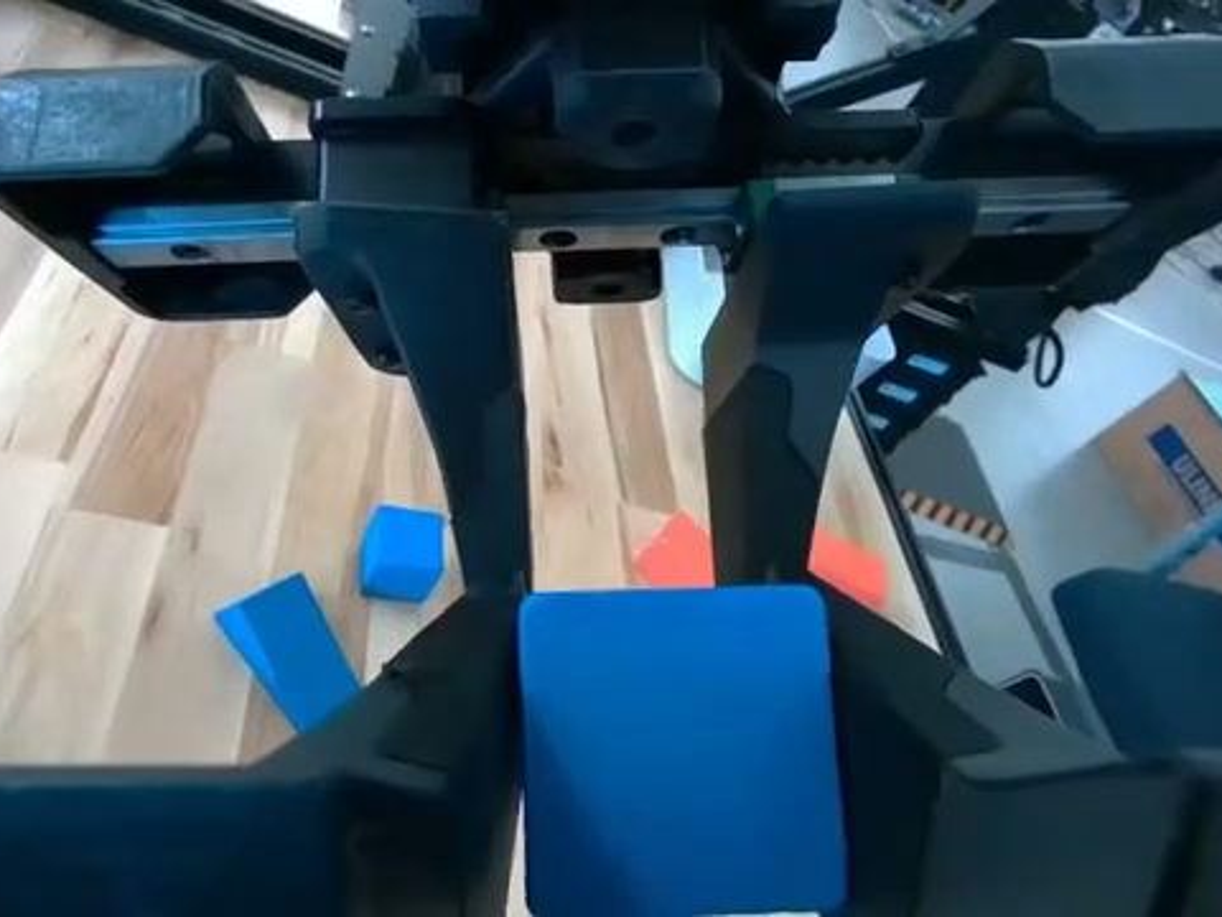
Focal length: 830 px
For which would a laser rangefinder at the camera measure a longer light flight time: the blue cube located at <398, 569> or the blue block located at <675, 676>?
The blue cube
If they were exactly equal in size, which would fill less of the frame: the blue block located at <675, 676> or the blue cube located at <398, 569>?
The blue cube
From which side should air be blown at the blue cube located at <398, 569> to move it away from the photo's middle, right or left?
Right
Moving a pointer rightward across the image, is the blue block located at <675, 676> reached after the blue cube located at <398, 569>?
Yes
